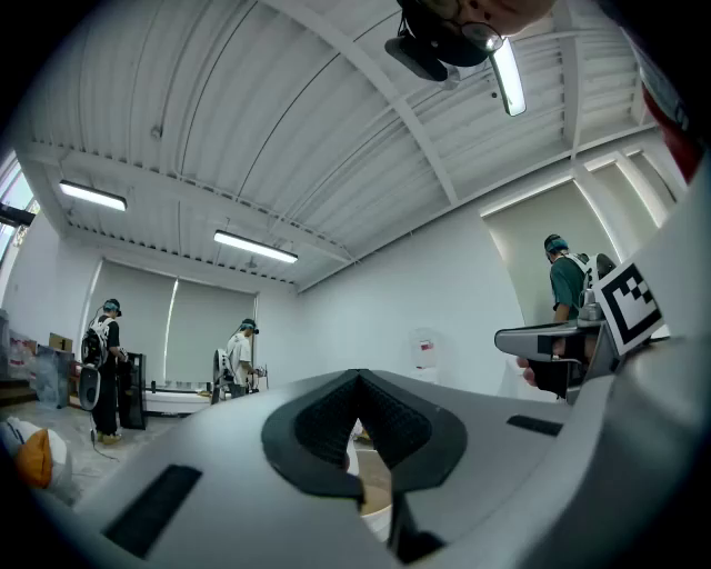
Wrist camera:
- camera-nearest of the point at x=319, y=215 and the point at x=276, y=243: The point at x=319, y=215.
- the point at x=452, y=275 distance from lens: 1.86 metres.
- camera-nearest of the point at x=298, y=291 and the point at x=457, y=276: The point at x=457, y=276.
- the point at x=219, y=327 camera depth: 2.68 metres.
